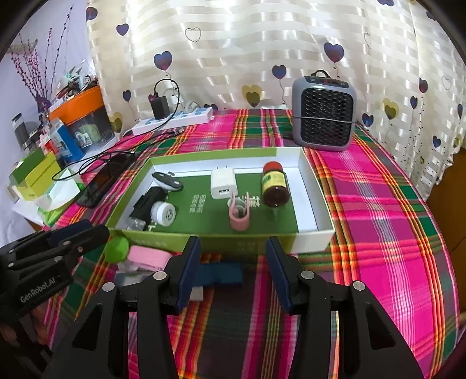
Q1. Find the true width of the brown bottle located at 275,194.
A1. Looks like 2.8 cm.

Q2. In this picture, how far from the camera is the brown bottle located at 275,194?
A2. I'd estimate 19.3 cm.

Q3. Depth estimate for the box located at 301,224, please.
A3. Estimated at 18.5 cm.

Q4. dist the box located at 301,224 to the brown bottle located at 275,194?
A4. They're about 4.5 cm apart.

